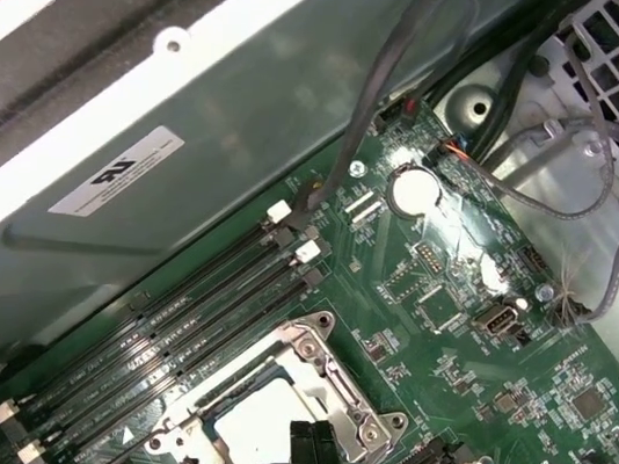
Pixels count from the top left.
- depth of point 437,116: 23 centimeters
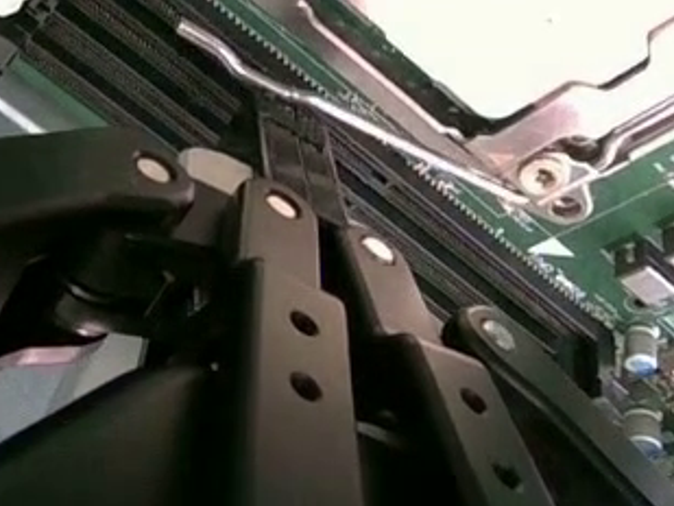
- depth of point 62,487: 7 centimeters
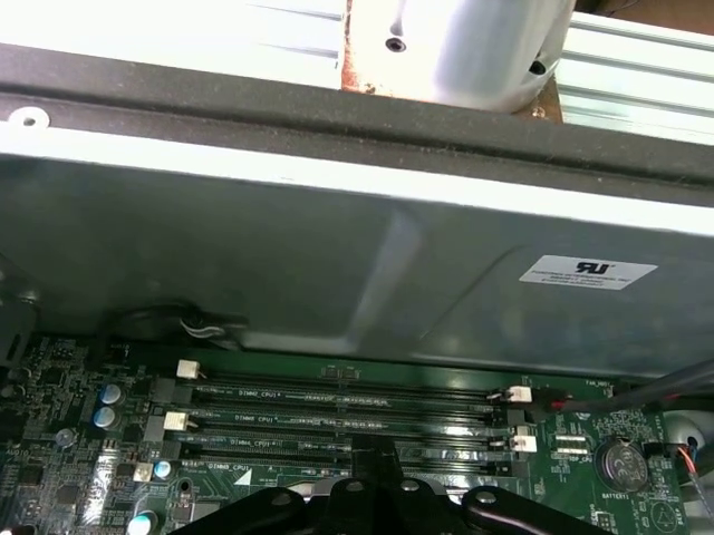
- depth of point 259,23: 31 centimeters
